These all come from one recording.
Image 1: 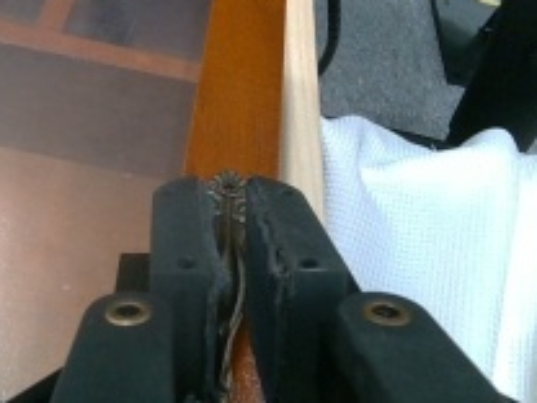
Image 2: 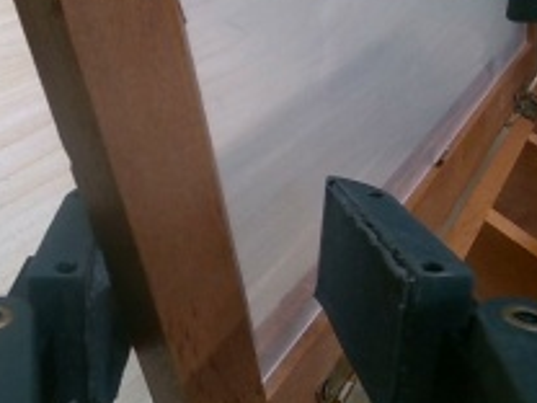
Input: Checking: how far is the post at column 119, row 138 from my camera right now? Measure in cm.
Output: 6.3 cm
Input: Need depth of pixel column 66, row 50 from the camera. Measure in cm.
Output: 5.7 cm
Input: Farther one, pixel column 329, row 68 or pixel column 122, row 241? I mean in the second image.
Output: Pixel column 329, row 68
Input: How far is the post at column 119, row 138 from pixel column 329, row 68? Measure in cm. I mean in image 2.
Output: 7.0 cm
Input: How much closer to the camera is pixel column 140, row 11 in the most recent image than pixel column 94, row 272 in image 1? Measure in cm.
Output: 6.2 cm
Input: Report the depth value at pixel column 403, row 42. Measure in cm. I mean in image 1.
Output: 139.2 cm
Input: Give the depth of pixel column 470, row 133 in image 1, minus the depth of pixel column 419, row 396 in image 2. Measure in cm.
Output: 39.6 cm
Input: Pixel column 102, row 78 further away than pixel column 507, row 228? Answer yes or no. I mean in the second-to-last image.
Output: No
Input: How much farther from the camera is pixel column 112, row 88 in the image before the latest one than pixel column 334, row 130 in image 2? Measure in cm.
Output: 3.1 cm
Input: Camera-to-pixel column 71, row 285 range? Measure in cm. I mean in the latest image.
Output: 6.7 cm
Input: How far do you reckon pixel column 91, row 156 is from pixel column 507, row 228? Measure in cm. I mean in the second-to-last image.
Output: 19.0 cm
